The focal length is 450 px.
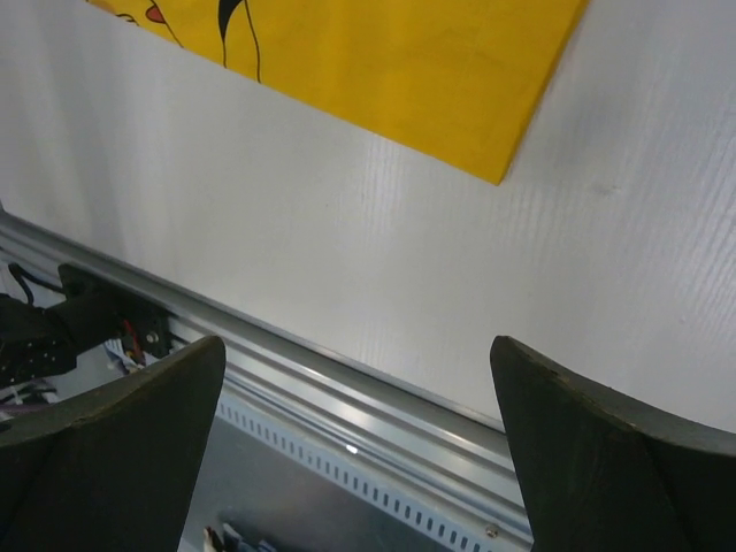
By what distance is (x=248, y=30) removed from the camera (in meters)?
0.300

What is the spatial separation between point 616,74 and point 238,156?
0.260m

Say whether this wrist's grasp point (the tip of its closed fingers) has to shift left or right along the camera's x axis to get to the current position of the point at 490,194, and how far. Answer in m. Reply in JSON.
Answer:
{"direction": "right", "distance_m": 0.074}

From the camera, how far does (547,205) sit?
0.245 meters

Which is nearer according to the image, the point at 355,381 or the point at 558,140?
the point at 558,140

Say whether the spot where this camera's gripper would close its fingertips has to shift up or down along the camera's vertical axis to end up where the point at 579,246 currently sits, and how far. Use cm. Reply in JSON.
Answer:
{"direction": "up", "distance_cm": 3.8}

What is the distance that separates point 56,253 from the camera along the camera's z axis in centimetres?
56.9

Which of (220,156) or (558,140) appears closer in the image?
(558,140)

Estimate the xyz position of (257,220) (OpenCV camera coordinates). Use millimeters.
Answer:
(-90, -49, 367)

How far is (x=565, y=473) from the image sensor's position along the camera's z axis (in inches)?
3.78

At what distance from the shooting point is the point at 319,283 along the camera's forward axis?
0.358 metres

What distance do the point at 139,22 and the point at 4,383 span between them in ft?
1.155

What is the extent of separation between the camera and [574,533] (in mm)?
92

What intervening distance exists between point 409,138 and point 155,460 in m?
0.224

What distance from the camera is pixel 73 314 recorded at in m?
0.488

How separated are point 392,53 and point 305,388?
0.290 meters

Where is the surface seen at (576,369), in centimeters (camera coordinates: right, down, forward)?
(12.7, 5.5, 27.3)

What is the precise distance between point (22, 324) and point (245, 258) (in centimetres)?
24.5

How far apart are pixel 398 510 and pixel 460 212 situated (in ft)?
0.950

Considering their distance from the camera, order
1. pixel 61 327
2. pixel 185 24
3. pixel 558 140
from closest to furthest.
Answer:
pixel 558 140 → pixel 185 24 → pixel 61 327

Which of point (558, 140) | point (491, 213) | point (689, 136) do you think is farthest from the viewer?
point (491, 213)

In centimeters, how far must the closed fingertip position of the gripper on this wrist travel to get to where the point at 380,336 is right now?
19.9

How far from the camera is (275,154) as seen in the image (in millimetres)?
330

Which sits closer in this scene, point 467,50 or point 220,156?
point 467,50

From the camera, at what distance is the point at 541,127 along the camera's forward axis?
0.758ft

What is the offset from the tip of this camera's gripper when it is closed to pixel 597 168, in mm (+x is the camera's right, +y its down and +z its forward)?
(119, -76, 76)

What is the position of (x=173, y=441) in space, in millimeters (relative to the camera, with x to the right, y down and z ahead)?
(-47, 39, 108)
